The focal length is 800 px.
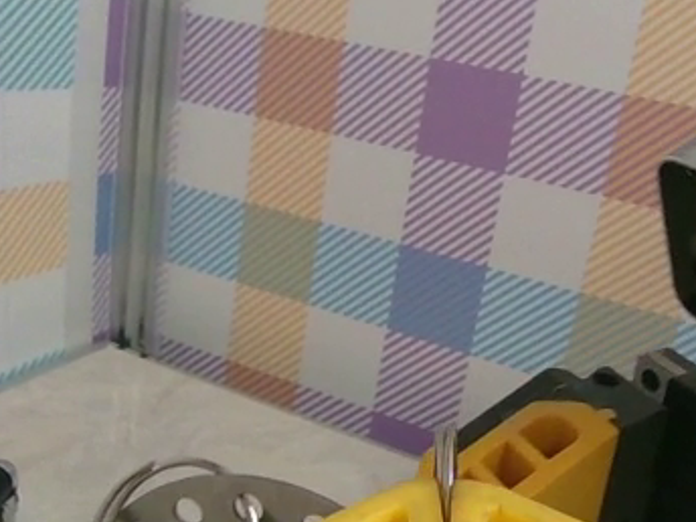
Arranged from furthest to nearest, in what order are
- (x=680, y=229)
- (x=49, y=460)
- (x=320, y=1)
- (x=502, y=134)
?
(x=320, y=1) → (x=502, y=134) → (x=49, y=460) → (x=680, y=229)

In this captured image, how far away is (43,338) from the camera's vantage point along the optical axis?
2.699ft

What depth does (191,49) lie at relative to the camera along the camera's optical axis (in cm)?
82.1

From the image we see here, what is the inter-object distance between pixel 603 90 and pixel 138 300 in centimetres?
53.6

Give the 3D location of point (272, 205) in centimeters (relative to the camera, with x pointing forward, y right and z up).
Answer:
(81.8, -7.5, 5.7)

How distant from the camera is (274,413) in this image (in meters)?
0.751

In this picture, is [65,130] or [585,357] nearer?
[585,357]

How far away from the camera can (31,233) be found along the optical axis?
77.6 centimetres

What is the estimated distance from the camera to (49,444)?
0.665 meters

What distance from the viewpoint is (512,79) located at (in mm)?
677

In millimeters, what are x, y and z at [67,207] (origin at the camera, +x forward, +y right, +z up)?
(806, -270, 53)

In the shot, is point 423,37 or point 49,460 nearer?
point 49,460

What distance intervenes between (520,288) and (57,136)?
1.490ft

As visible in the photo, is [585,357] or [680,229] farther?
[585,357]

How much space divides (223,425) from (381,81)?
13.41 inches

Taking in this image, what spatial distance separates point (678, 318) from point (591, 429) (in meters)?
0.539

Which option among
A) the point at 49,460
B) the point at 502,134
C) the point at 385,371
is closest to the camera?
the point at 49,460

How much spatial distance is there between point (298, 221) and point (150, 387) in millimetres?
210

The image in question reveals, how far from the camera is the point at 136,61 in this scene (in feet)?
2.681

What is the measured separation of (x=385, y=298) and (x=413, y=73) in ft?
0.712

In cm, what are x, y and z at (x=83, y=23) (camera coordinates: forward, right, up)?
(76.4, -24.5, 22.3)

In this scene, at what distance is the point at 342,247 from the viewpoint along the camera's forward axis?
0.790 meters

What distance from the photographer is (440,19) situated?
69.5 cm
